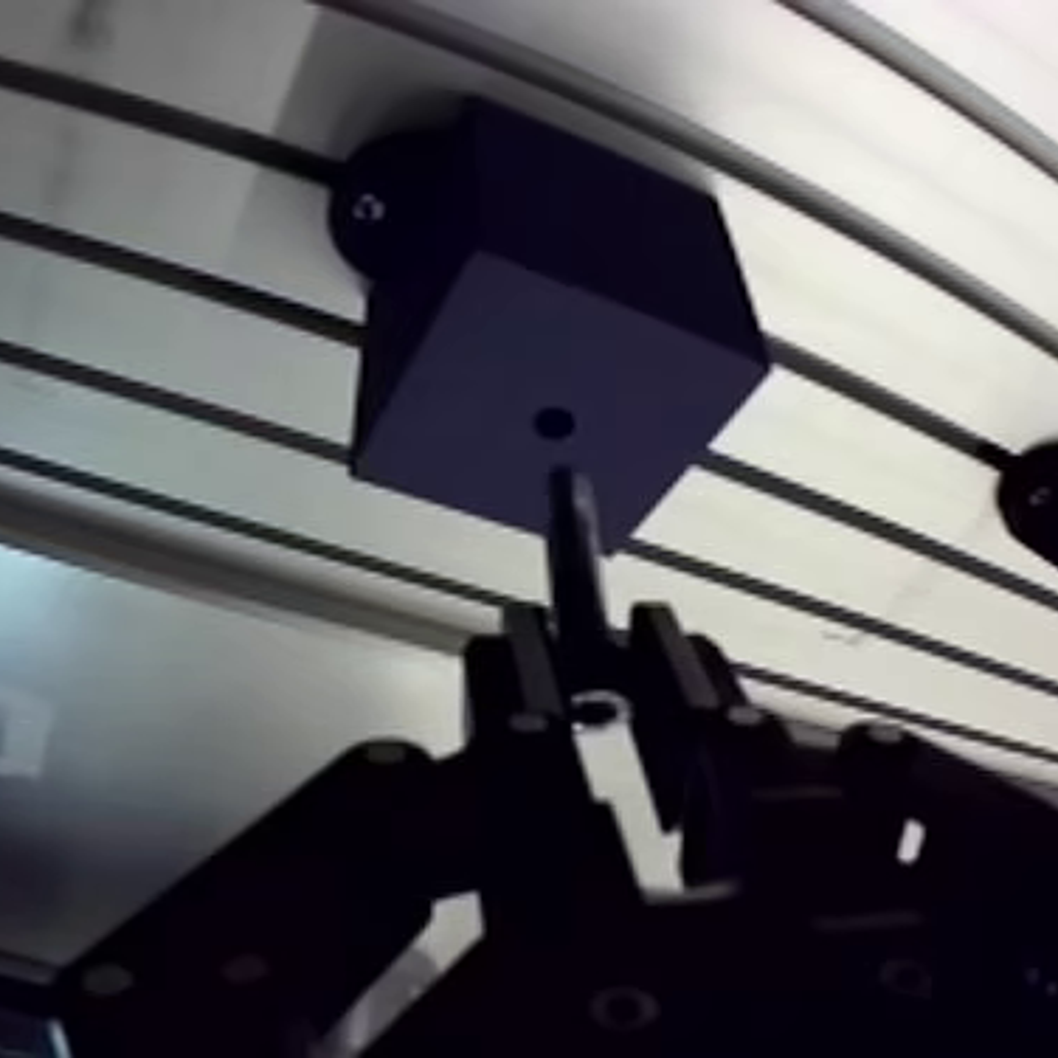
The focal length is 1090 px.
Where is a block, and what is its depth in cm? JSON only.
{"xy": [538, 294], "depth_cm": 21.9}
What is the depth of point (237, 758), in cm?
50.1
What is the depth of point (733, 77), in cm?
24.5
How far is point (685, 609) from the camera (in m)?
0.41
